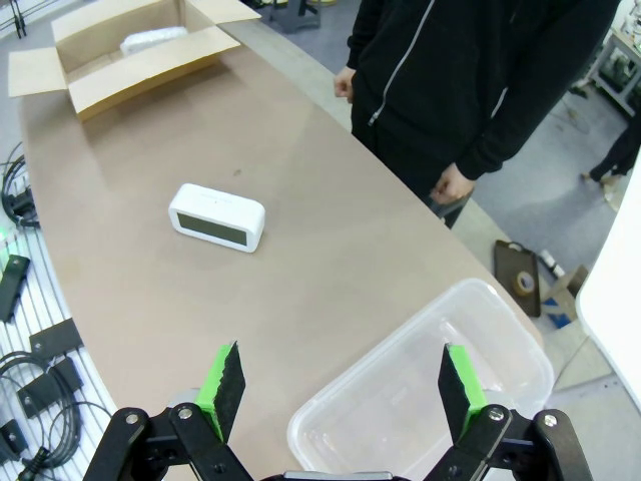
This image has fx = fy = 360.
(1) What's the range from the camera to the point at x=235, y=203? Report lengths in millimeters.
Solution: 501
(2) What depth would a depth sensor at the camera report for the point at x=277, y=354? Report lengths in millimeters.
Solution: 480
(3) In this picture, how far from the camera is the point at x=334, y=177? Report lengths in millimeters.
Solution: 640
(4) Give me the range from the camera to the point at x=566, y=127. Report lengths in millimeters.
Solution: 2557
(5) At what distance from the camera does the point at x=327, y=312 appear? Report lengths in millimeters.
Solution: 519
